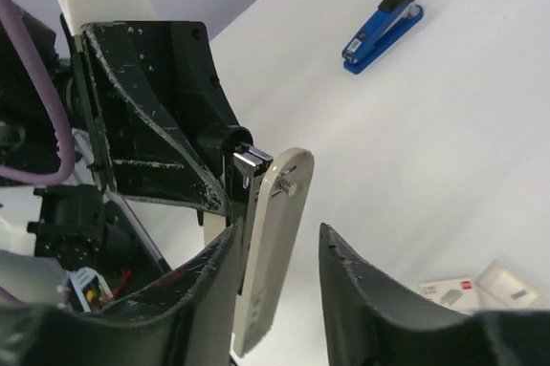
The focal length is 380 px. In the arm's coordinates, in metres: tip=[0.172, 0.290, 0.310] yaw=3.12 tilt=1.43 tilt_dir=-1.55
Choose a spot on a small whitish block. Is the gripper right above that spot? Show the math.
Small whitish block: at (455, 293)
Where the gripper would land: (367, 343)
Error right in the picture ≈ 0.093 m
Error up in the picture ≈ 0.039 m
Picture right, in the arm's axes = (cos(yaw), sin(yaw)) = (cos(3.12), sin(3.12)) = (-1.000, 0.022)
Picture up, in the arm's axes = (-sin(yaw), cos(yaw)) = (-0.022, -1.000)
Move = error right * picture right + error up * picture up = 0.093 * (-1.000, 0.022) + 0.039 * (-0.022, -1.000) = (-0.094, -0.037) m
New position = tip + move = (0.172, 0.290) + (-0.094, -0.037) = (0.078, 0.253) m
Distance to move = sqrt((-0.094)^2 + (-0.037)^2) = 0.101 m
Lined up (within 0.02 m)? 0.101 >= 0.02, so no
